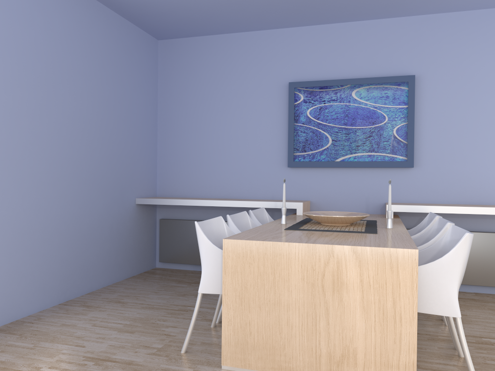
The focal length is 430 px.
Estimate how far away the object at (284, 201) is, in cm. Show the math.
Opposite edges: (284, 179), (284, 224)
Real span: about 34.0 cm
Span in pixels = 224 - 179 = 45 px
Depth = focal length * real span / span in pixels = 430 * 34.0 / 45 = 324.9 cm
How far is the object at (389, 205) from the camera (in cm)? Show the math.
Opposite edges: (390, 179), (389, 228)
Real span: about 34.3 cm
Span in pixels = sqrt((390 - 389)^2 + (228 - 179)^2) = 49 px
Depth = focal length * real span / span in pixels = 430 * 34.3 / 49 = 301.0 cm
